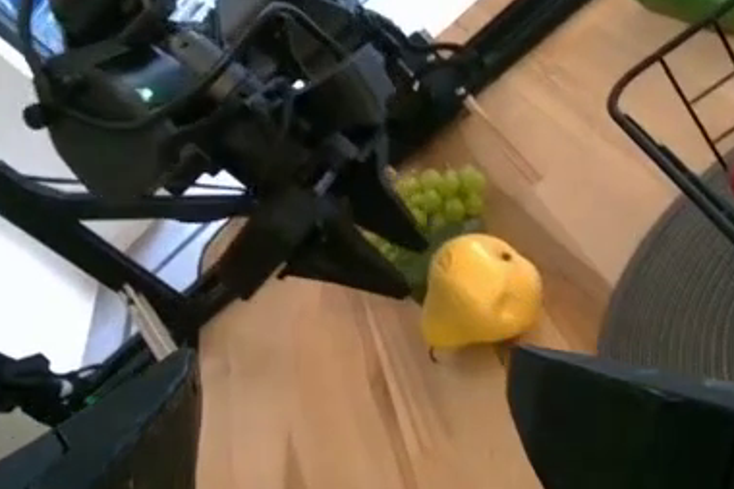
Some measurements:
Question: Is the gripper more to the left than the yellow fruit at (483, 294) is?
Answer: yes

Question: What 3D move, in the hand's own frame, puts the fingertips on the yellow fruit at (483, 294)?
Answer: 11.1 cm to the right, 10.9 cm down, 29.0 cm forward

